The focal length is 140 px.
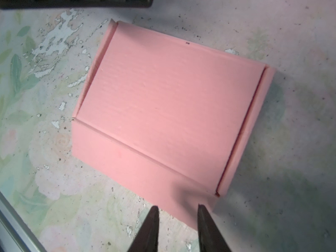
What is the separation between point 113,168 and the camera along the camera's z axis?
138 mm

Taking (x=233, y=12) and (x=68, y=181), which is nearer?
(x=233, y=12)

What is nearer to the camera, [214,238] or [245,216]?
[214,238]

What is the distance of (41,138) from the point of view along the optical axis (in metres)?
0.208

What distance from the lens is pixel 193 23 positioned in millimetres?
175

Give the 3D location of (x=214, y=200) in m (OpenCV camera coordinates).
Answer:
(0.035, 0.052, 0.102)

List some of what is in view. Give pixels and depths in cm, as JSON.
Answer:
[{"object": "lid", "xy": [167, 104], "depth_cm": 12.1}]

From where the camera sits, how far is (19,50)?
0.810 feet

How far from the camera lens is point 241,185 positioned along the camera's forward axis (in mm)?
134

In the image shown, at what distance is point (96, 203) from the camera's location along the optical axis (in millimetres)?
172

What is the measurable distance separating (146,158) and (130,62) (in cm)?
8.5

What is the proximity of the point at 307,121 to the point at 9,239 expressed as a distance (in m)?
0.381

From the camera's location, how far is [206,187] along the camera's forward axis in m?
0.103

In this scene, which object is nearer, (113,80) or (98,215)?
(113,80)

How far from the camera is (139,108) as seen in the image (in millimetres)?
127

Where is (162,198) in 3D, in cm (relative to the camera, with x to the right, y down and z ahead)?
(-0.4, 5.9, 12.3)

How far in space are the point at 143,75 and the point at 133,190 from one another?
0.328ft

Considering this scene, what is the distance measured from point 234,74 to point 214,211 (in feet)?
0.398
